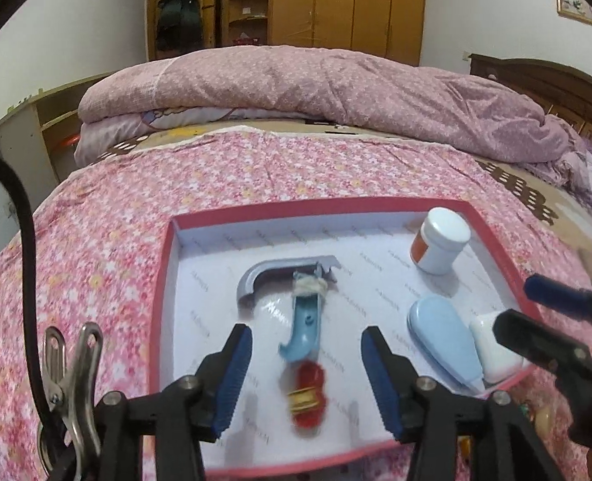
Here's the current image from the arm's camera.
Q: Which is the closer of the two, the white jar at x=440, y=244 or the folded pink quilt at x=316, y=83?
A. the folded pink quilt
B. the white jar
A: B
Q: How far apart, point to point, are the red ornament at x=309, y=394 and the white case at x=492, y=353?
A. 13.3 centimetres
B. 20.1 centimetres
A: A
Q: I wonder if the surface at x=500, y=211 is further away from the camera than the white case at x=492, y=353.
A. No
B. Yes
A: B
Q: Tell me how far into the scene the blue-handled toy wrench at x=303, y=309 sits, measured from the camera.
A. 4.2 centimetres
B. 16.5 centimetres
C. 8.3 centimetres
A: B
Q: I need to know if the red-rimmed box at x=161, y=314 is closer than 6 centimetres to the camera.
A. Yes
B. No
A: B
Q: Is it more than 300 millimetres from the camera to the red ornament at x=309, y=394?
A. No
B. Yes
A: A
